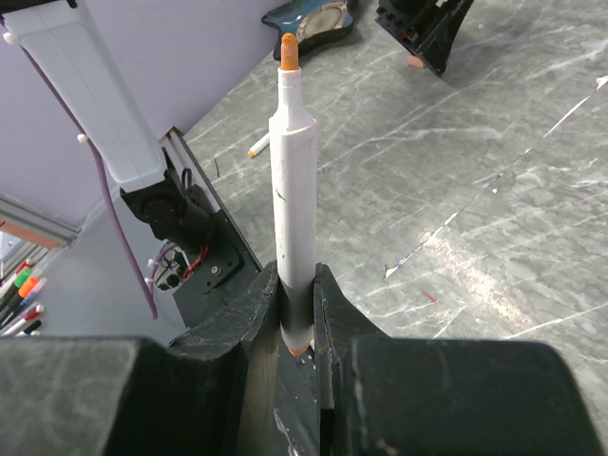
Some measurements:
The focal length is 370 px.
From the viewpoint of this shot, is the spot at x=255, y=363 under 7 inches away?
yes
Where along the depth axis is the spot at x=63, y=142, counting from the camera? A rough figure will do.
The depth is 26 inches.
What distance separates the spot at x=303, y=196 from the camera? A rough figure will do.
4 inches, roughly.
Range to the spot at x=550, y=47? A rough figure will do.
I'd say 17 inches.
